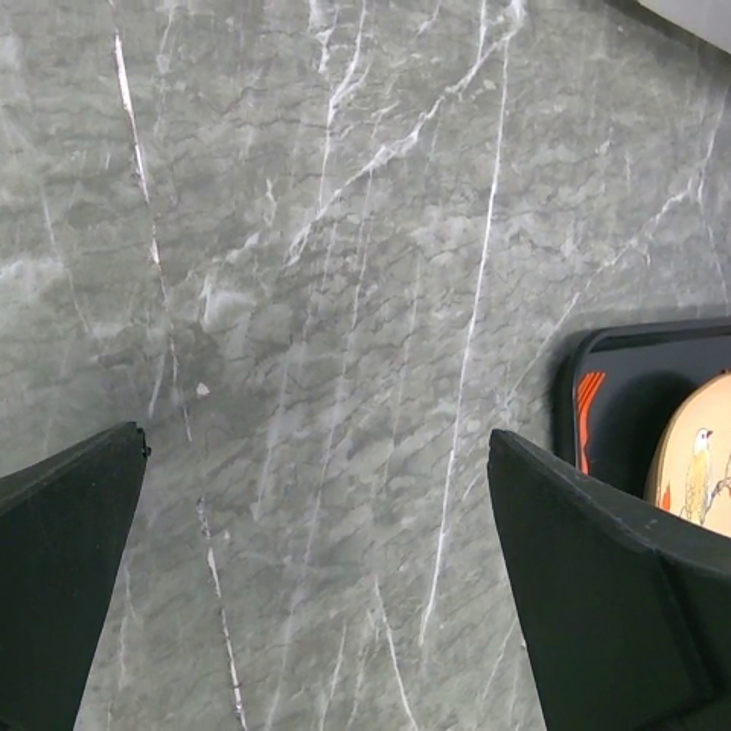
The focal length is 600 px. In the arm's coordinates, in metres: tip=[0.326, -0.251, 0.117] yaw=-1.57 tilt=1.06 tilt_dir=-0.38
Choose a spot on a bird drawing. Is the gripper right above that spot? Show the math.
Bird drawing: pixel (730, 459)
Spot straight below the gripper: (180, 425)
Gap right in the picture ≈ 0.424 m
Gap up in the picture ≈ -0.028 m
Picture right, in the arm's axes = (cos(yaw), sin(yaw)) = (cos(-1.57), sin(-1.57)) = (0.001, -1.000)
Picture up, in the arm's axes = (-sin(yaw), cos(yaw)) = (1.000, 0.001)
Move = gap right * picture right + gap up * picture up = 0.424 * (0.001, -1.000) + (-0.028) * (1.000, 0.001) = (-0.028, -0.424) m
Goal = tip + move = (0.326, -0.251) + (-0.028, -0.424) = (0.298, -0.675) m
Distance to move = sqrt((-0.028)^2 + (-0.424)^2) = 0.425 m
Lined up (within 0.02 m)? 0.425 >= 0.02, so no
